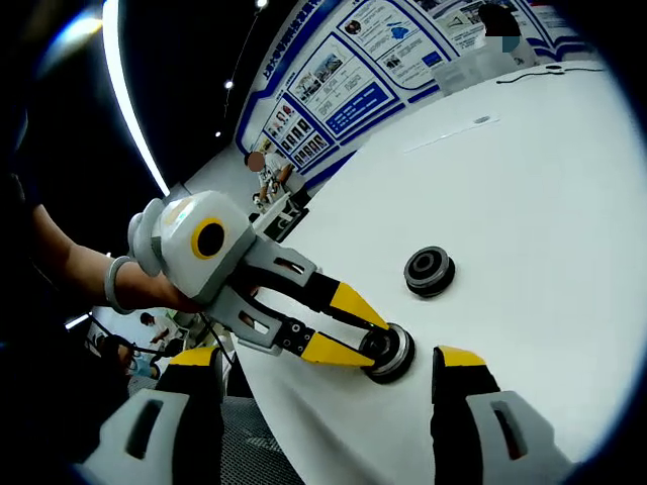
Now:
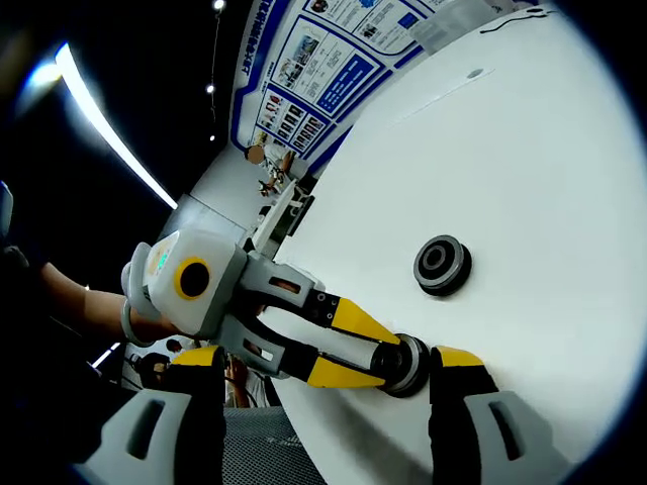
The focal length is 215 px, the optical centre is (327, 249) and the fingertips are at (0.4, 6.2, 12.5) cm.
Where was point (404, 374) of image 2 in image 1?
[388, 359]
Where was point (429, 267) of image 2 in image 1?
[418, 269]
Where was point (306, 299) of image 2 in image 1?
[308, 280]
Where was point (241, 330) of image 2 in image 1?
[238, 303]
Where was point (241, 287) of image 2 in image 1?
[244, 263]
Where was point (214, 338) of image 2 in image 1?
[209, 307]
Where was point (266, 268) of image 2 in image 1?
[272, 249]
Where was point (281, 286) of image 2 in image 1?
[285, 266]
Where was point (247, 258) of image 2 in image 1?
[255, 237]
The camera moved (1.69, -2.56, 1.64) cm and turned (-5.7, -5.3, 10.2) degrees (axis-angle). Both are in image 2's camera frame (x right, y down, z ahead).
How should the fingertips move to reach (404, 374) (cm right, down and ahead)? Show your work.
Match in image 1: (388, 359)
Lens distortion: too large to triangulate
Estimated depth ≈ 10.6 cm
Right of the camera ≈ 4.5 cm
Down from the camera ≈ 7.4 cm
Offset = (right, down, depth) − fingertips = (4.5, 7.4, 10.6) − (0.4, 6.2, 12.5) = (4.1, 1.2, -1.9) cm
Would closing now pinch that exact spot? maybe
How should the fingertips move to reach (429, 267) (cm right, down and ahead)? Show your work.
Match in image 1: (418, 269)
Lens distortion: small
Corrected for the turn = (418, 269) rotated by (5.7, 5.3, -10.2) degrees = (443, 229)
Parallax in y = 229 − 267 = -38 px
Pixels from centre = 229 − 249 = -20 px
Depth = (focal length × move down − pixels from centre × move ahead) ÷ parallax = (215 × (-2.56) − (-20) × 1.64) ÷ (-38) = (-550.4 − (-32.8)) ÷ (-38) = -517.6 ÷ (-38) = 13.6 cm
Right of the camera ≈ 7.0 cm
Down from the camera ≈ 1.2 cm
Offset = (right, down, depth) − fingertips = (7.0, 1.2, 13.6) − (0.4, 6.2, 12.5) = (6.6, -5.0, 1.1) cm
Would closing now pinch that exact spot? no
